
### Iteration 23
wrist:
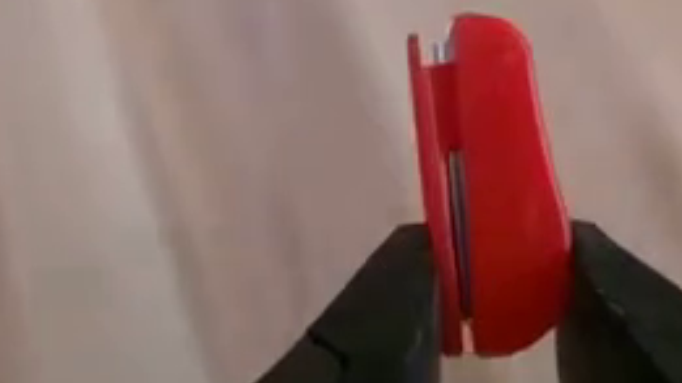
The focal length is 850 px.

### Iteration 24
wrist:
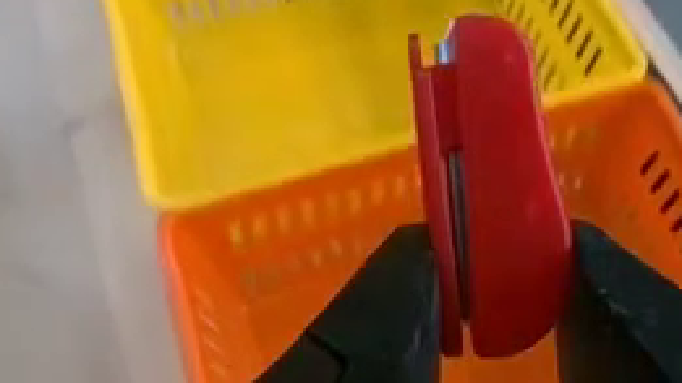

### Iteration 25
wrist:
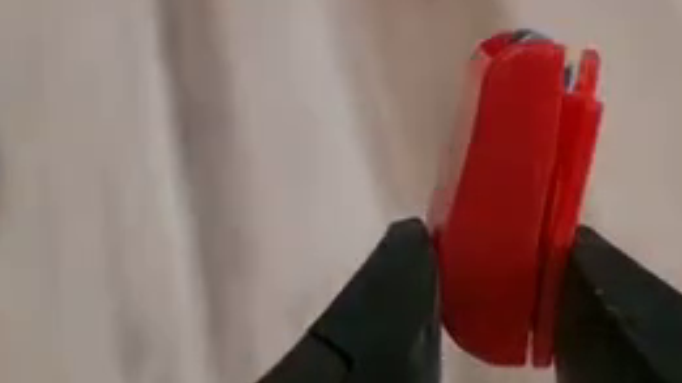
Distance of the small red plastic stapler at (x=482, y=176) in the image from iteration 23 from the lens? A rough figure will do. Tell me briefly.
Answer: It's about 4 inches away.
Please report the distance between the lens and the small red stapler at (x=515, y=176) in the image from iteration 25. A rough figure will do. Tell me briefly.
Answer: 4 inches.
